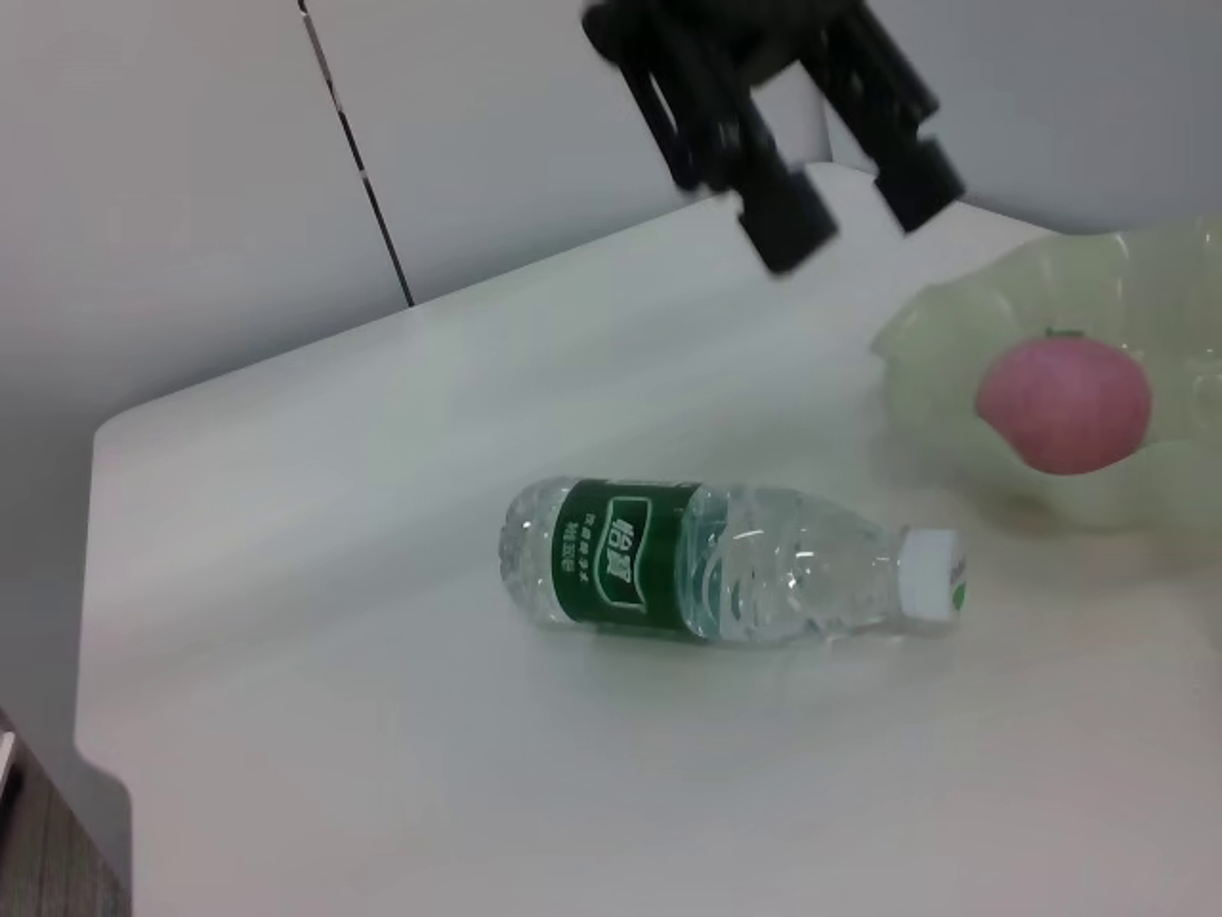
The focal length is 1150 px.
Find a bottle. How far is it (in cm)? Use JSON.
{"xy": [736, 564], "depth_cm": 42.0}
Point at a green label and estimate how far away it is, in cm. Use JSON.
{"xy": [617, 526], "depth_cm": 43.6}
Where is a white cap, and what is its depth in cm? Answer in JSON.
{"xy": [930, 553], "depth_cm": 40.2}
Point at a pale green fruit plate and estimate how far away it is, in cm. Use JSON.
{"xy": [1138, 291], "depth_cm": 54.7}
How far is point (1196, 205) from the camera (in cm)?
62.1
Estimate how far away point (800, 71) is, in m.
0.917
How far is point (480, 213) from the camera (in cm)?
89.0
